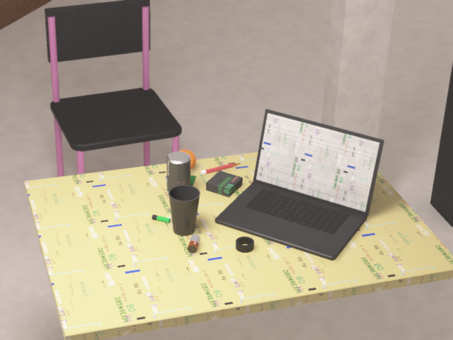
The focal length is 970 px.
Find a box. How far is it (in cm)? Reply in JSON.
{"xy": [224, 183], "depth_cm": 273.2}
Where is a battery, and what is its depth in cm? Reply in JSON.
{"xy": [194, 244], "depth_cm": 247.1}
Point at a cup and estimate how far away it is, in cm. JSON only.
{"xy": [184, 209], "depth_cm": 249.3}
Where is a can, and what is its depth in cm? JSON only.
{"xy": [178, 170], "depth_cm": 264.9}
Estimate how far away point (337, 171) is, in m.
2.654
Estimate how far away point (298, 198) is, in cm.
270.4
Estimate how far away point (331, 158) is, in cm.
265.6
